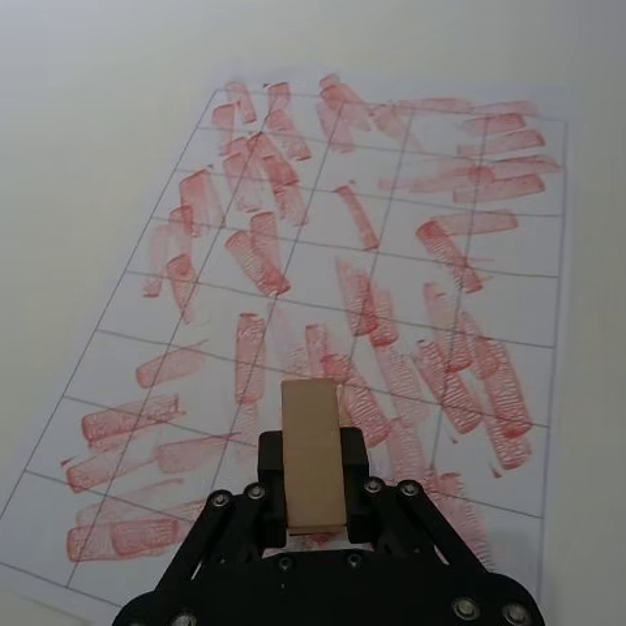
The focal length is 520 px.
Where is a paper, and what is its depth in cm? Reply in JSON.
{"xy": [357, 231], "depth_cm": 24.1}
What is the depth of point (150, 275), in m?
0.24
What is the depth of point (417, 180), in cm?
25.0
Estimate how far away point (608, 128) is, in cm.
25.0
